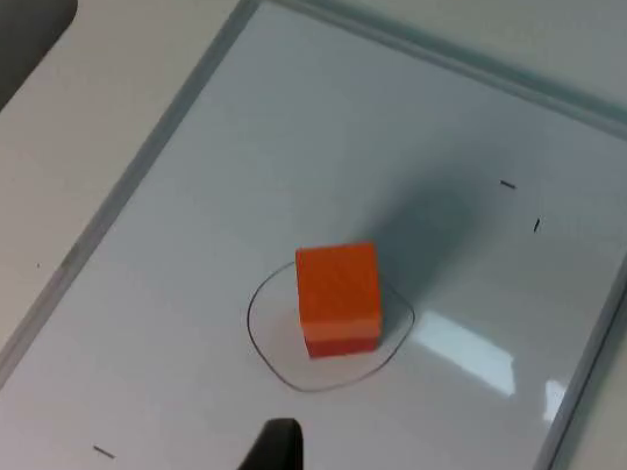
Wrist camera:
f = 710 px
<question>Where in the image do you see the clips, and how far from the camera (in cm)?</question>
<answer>I can't see the clips here.</answer>
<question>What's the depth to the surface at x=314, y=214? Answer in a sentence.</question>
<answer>Relative to the camera, the surface at x=314, y=214 sits at a depth of 56.0cm.</answer>
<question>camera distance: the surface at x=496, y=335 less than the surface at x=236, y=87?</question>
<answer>Yes</answer>
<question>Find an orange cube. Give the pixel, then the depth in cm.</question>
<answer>x=337, y=293, 42.7cm</answer>
